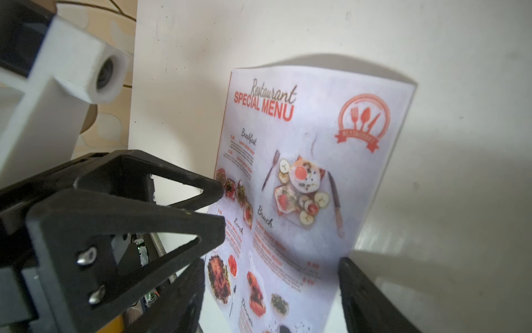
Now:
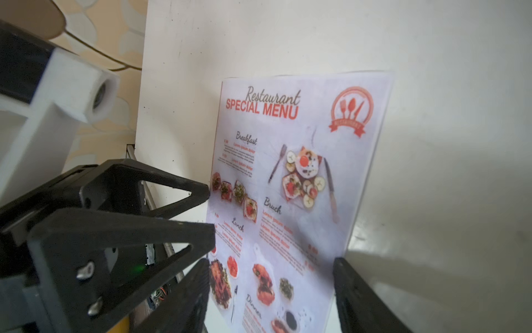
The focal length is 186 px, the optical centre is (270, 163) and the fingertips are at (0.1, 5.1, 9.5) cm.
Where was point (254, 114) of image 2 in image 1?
[256, 111]
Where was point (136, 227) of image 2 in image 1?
[141, 213]
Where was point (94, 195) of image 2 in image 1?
[95, 188]
